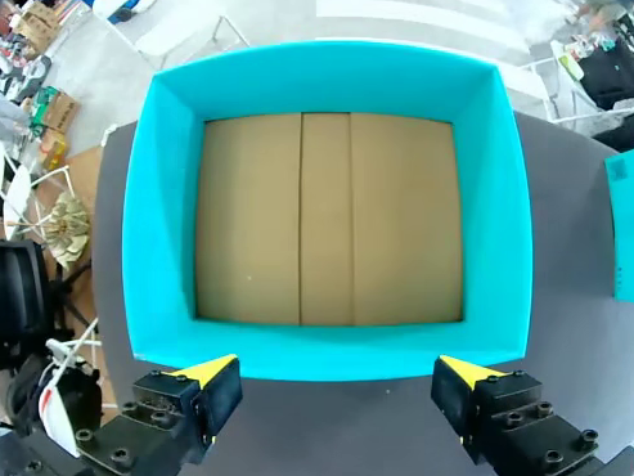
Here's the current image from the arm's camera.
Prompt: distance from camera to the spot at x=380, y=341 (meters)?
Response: About 0.260 m from the camera.

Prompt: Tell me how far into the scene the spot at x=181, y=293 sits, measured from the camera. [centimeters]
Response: 30.7 cm from the camera.

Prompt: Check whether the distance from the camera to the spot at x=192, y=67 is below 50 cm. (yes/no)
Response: Yes.

